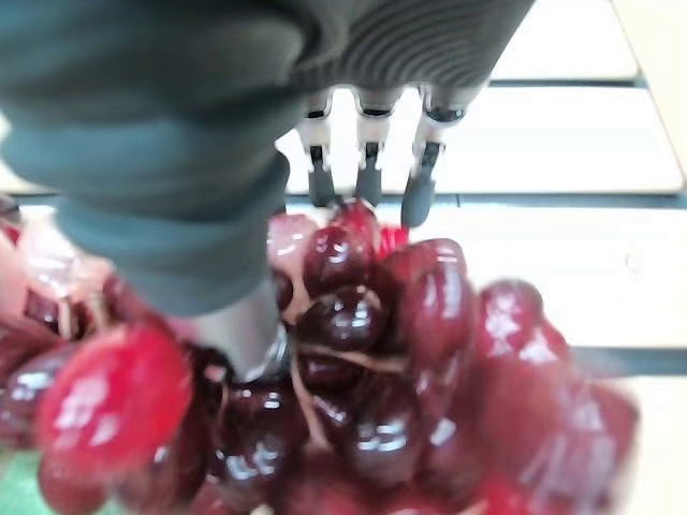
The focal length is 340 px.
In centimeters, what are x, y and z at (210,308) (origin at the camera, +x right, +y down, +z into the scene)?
(-2.5, 0.7, 7.3)

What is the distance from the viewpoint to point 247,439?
0.095 m

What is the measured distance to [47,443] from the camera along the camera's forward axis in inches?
2.89

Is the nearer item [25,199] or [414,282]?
[414,282]

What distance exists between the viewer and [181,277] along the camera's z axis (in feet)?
0.207

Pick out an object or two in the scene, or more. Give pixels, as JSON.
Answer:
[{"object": "red grapes", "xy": [354, 355]}]

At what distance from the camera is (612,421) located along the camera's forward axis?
8.0 cm

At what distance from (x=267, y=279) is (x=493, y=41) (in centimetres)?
6.9

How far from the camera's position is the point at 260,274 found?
7.3 centimetres

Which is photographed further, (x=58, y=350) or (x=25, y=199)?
(x=25, y=199)

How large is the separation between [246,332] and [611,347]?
175 millimetres

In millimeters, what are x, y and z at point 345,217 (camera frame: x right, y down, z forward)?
(8, -25, 147)

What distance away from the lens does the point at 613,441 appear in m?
0.079

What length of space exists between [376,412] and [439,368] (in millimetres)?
21

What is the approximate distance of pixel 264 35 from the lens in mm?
45

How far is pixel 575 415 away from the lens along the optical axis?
82 mm

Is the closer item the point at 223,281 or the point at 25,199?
the point at 223,281

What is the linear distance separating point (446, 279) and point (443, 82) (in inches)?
1.97
